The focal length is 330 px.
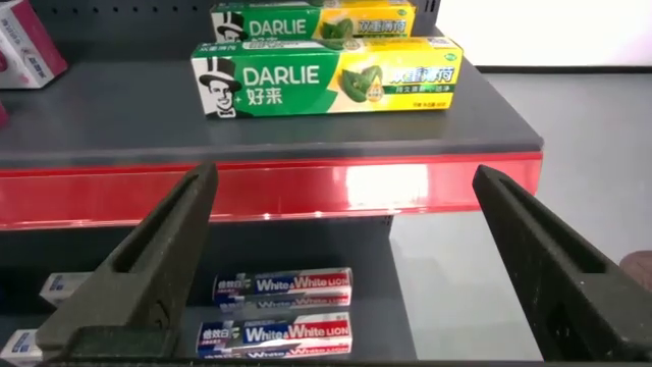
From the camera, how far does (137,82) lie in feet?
0.98

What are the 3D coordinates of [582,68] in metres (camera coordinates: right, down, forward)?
(1.796, -0.793, 2.272)

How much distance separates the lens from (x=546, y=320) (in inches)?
3.27

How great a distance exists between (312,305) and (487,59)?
242.1cm

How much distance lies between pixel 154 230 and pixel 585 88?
8.914 ft

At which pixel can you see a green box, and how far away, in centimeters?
(326, 75), 23.7 centimeters

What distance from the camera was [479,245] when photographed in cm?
126.7

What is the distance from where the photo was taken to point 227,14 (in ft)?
0.99

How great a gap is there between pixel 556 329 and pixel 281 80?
8.29 inches

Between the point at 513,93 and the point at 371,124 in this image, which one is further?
the point at 513,93

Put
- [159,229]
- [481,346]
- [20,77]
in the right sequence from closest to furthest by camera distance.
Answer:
[159,229] → [20,77] → [481,346]

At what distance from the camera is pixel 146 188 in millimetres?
224

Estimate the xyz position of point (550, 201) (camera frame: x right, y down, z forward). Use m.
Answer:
(1.042, 0.084, 1.507)

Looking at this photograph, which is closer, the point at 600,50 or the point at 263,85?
the point at 263,85

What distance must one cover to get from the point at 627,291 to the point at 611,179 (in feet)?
6.49

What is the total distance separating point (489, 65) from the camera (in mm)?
2390

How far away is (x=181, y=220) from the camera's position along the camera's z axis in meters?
0.09

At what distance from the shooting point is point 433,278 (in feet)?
3.84
